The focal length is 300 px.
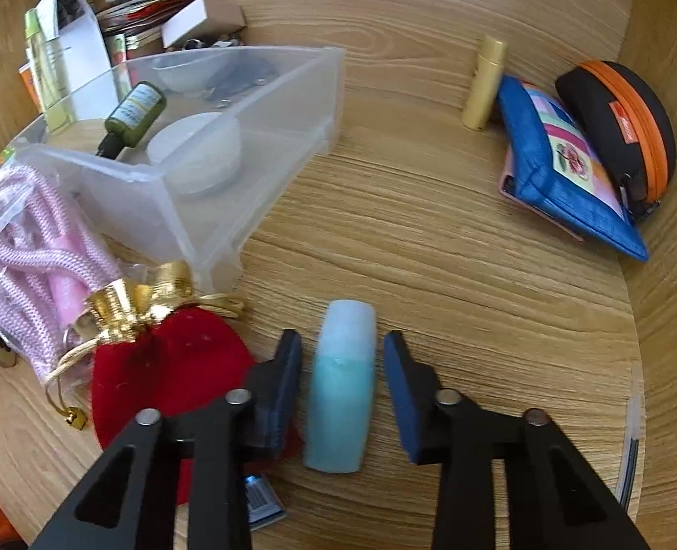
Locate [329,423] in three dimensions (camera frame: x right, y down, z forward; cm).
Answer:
(-0.3, 5.5, 10.2)

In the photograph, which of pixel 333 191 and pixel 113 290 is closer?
pixel 113 290

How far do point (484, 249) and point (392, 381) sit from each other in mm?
112

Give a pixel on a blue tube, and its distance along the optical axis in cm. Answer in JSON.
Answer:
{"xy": [343, 391], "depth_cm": 10.6}

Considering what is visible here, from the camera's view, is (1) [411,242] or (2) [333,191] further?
(2) [333,191]

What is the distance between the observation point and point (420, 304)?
0.483 feet

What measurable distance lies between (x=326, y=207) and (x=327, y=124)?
2.53 inches

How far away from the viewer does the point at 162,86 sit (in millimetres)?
227

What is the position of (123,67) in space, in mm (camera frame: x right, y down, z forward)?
(-242, -228, 211)

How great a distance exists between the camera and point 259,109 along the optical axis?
113mm

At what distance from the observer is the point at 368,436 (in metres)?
0.110

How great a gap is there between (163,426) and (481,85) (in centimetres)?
32.5

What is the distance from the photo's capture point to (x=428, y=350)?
0.437ft

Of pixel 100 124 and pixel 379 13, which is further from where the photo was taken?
pixel 100 124

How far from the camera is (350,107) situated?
269mm

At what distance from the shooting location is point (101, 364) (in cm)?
8.3

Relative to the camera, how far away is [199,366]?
0.100 meters

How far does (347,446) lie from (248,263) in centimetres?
10.4
